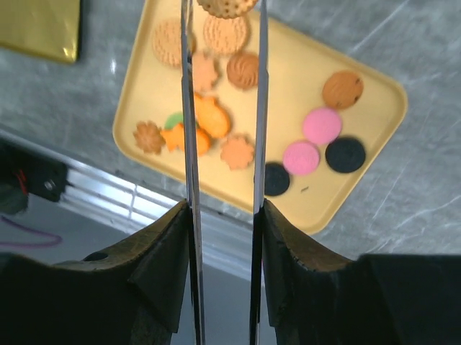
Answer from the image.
1. Suppose the orange cookie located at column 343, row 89 gets nudged to the left in the picture; would it end up more centred?
yes
2. If you stood in front of the camera, facing it, which way, left or right, would you turn your head to look straight at the orange cookie?
left
3. Pulling the yellow tray located at column 301, row 62 toward the side edge of the photo it's farthest from: right or left?
left
